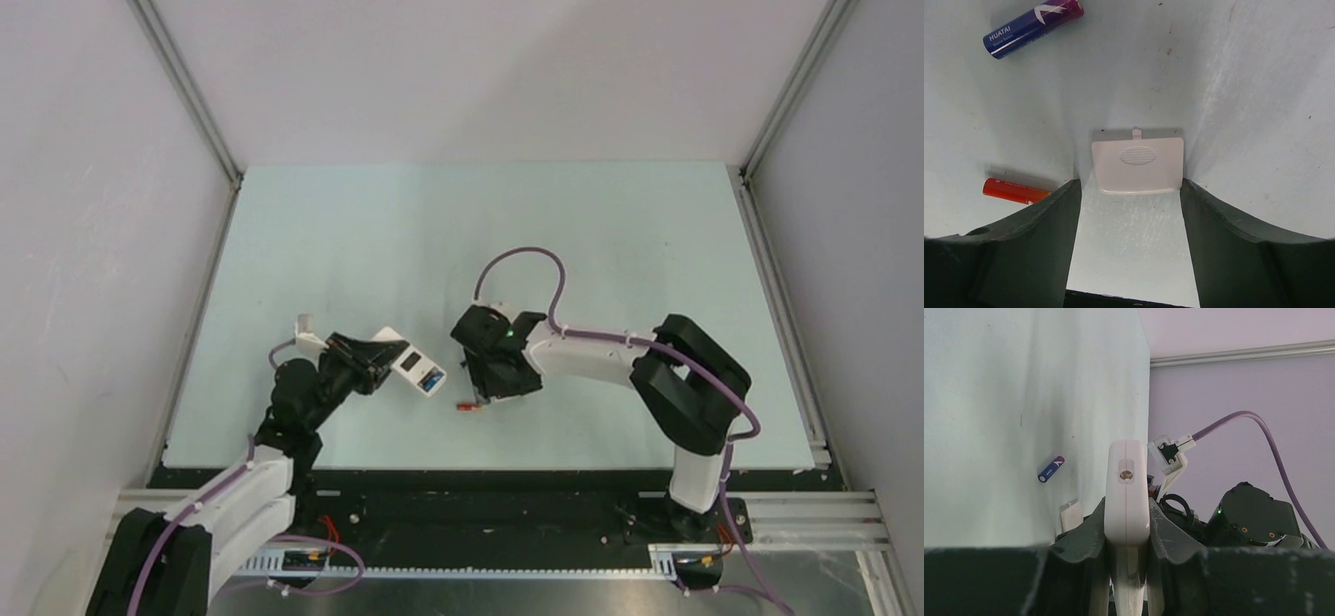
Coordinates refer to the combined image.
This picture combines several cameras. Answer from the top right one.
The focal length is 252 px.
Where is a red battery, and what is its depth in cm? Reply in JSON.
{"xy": [1014, 191], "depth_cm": 14.7}
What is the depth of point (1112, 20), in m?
0.11
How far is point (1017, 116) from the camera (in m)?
0.13
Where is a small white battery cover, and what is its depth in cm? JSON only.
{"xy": [1137, 163], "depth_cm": 14.5}
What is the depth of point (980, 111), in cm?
12.9
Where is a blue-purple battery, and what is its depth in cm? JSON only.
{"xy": [1032, 27], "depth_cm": 10.1}
